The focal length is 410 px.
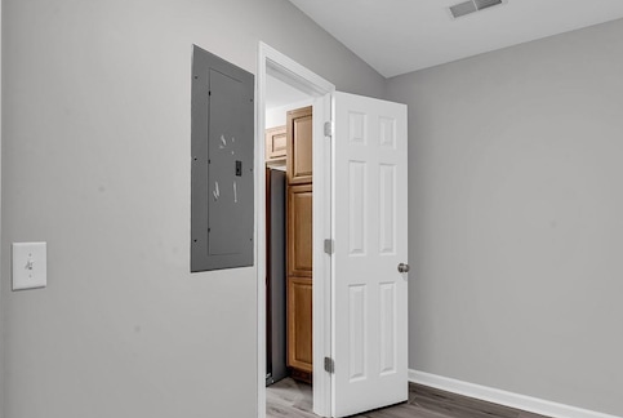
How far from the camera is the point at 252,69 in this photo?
2060mm

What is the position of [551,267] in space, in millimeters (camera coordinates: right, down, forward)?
(1607, 403, 2914)

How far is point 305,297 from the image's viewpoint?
3319 millimetres

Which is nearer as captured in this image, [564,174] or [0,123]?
[0,123]

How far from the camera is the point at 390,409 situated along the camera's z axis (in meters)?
2.84

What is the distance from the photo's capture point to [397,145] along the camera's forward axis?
10.2 feet

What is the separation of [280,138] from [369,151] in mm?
1263

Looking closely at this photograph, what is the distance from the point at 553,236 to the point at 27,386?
3.06 metres

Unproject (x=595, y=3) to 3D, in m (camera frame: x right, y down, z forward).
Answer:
(1.62, -1.18, 2.58)

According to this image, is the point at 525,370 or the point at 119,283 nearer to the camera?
the point at 119,283

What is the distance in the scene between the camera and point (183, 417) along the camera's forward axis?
158 cm

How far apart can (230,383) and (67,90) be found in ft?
4.53

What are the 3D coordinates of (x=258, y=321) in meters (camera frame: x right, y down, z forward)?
(-0.27, 0.57, 2.03)

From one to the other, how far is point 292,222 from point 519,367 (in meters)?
1.95

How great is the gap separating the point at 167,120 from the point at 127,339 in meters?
0.84

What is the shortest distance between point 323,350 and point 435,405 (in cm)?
95

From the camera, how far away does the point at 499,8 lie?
102 inches

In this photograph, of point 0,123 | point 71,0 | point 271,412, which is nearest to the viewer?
point 0,123

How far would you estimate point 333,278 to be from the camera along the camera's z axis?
2.68 meters

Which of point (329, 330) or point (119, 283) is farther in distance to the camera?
point (329, 330)

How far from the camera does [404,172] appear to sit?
312 centimetres

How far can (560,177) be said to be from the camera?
9.54ft

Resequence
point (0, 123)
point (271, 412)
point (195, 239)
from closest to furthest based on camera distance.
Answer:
point (0, 123) → point (195, 239) → point (271, 412)
